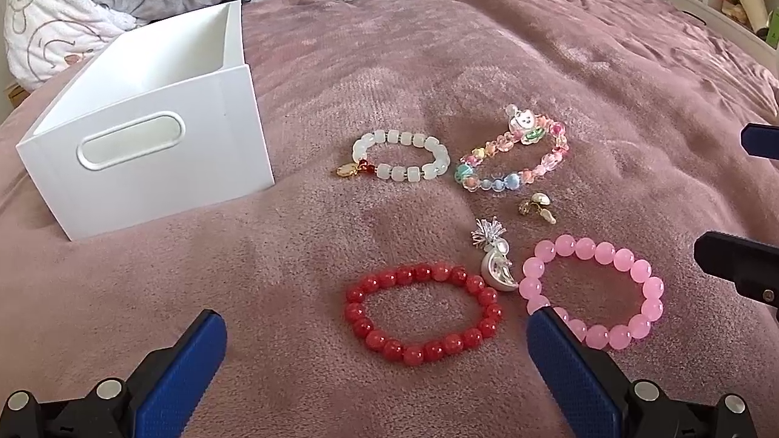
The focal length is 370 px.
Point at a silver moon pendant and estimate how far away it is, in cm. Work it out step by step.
Position in the image: (495, 269)
Edges: (489, 252), (504, 292)
Apparent size = √((504 - 489)² + (292 - 252)²) = 43 px
Real size ≈ 2.2 cm
Depth = focal length × real size / apparent size = 370 × 2.2 / 43 = 18.9 cm
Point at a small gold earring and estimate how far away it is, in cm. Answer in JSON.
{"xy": [538, 201], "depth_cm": 20.5}
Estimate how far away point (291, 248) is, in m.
0.21
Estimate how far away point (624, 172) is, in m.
0.21
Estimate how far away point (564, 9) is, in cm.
45.8
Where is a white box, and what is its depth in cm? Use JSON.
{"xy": [155, 132], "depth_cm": 21.5}
